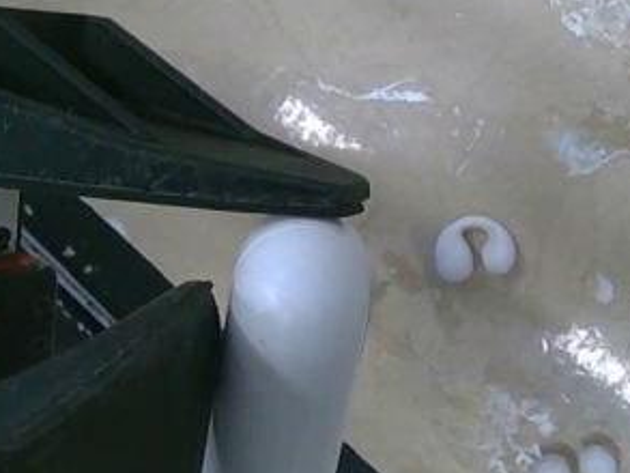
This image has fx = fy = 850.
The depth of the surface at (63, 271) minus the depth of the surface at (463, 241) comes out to 9.7 centimetres.
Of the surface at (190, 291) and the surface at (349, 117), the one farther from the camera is the surface at (349, 117).
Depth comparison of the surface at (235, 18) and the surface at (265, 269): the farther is the surface at (235, 18).
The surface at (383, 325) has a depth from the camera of 31.7 centimetres.
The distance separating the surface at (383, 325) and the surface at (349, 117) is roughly 7.9 centimetres.
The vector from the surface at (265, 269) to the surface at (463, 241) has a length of 16.0 centimetres.
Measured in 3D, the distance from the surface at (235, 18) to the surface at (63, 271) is 13.6 centimetres.
